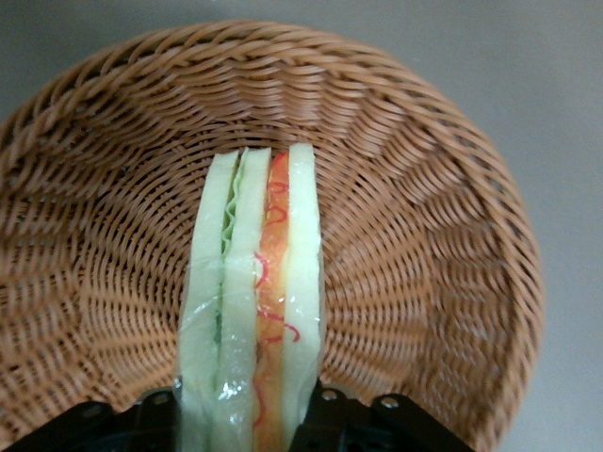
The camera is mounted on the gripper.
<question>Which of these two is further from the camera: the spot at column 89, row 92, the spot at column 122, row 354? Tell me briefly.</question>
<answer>The spot at column 122, row 354 is further.</answer>
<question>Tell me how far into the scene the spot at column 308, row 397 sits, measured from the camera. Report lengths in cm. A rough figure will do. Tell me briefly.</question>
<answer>Close to 12 centimetres.</answer>
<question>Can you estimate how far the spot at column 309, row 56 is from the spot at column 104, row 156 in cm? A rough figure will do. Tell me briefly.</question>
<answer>Approximately 11 centimetres.</answer>
